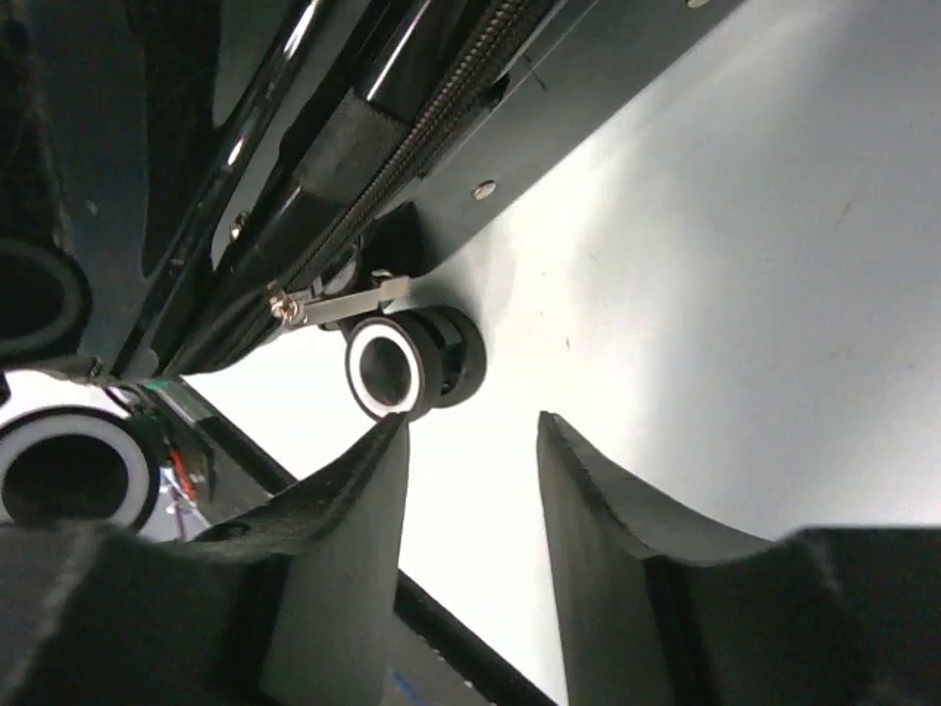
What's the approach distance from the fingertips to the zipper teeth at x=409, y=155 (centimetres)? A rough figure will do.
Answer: approx. 4 centimetres
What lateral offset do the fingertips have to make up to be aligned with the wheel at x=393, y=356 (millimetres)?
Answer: 35 millimetres to the left
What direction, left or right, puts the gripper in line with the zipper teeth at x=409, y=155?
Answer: left
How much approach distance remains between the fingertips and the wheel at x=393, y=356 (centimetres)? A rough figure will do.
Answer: approx. 9 centimetres
